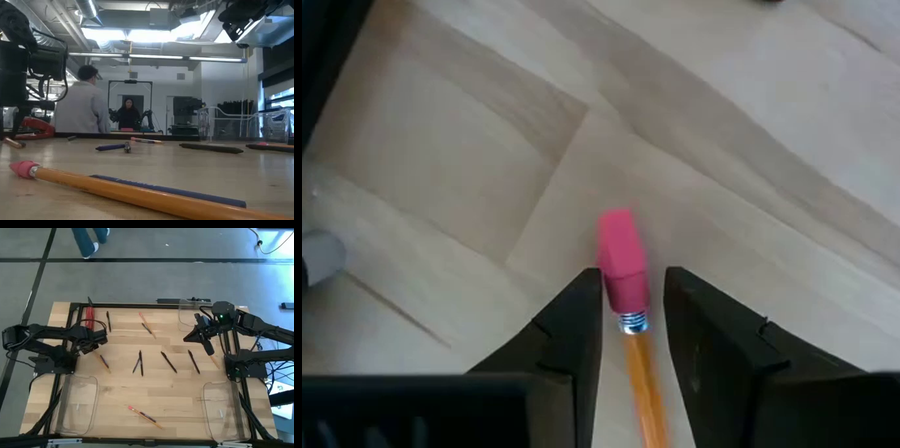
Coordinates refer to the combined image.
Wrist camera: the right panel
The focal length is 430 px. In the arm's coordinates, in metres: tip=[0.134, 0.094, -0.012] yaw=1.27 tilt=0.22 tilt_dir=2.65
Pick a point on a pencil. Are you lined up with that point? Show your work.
Pencil: at (629, 320)
Going straight down, the gripper lands at: (630, 289)
Error right in the picture: about 0.000 m
Error up in the picture: about -0.009 m
Picture right, in the arm's axes = (cos(yaw), sin(yaw)) = (cos(1.27), sin(1.27)) = (0.296, 0.955)
Picture up, in the arm's axes = (-sin(yaw), cos(yaw)) = (-0.955, 0.296)
Move = error right * picture right + error up * picture up = 0.000 * (0.296, 0.955) + (-0.009) * (-0.955, 0.296) = (0.009, -0.003) m
New position = tip + move = (0.134, 0.094) + (0.009, -0.003) = (0.143, 0.091) m
Distance to move = sqrt(0.009^2 + (-0.003)^2) = 0.009 m
Lined up (within 0.02 m)? 0.009 < 0.02, so yes
